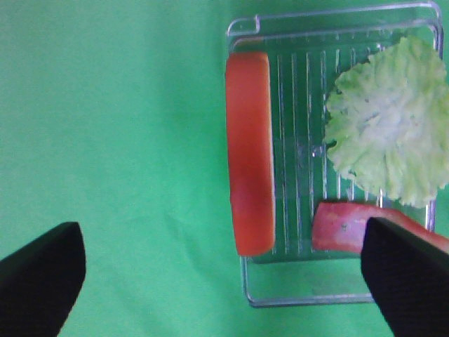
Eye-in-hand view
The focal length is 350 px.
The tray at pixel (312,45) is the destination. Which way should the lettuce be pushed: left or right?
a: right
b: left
b
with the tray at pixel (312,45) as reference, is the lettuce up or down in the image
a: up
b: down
b
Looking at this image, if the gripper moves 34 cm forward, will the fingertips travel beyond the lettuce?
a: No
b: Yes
b
